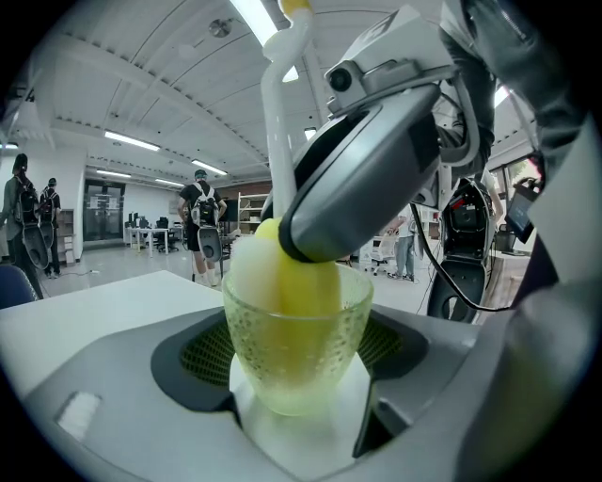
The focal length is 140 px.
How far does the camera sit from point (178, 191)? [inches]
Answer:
about 175.6 in
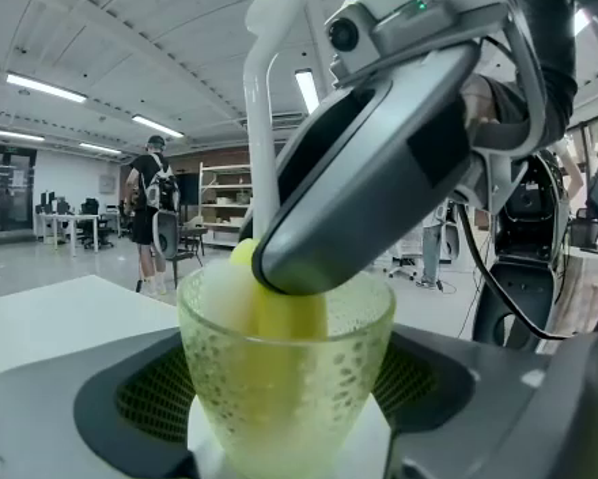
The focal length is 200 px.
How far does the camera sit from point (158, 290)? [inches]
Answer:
about 70.4 in
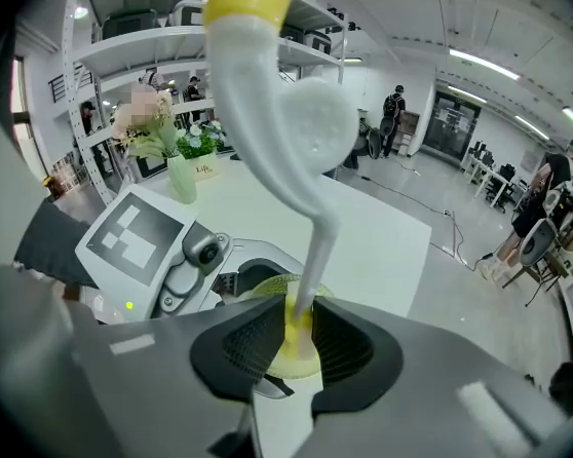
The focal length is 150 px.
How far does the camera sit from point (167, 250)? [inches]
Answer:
about 4.0 in
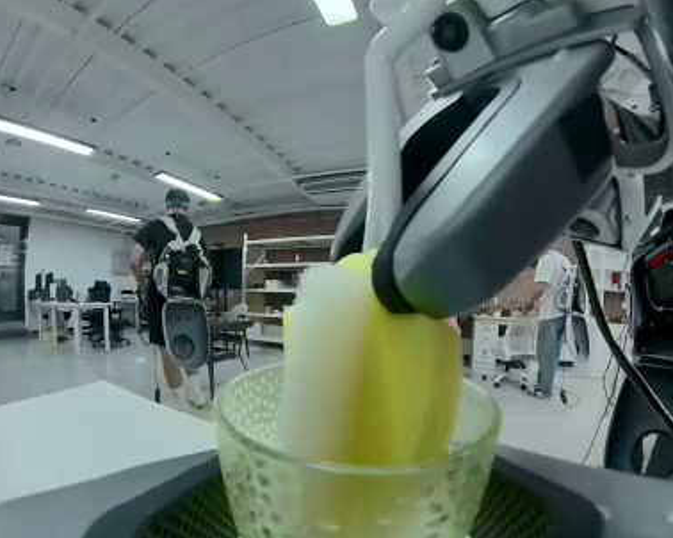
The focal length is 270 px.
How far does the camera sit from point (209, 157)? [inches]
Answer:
about 145.3 in
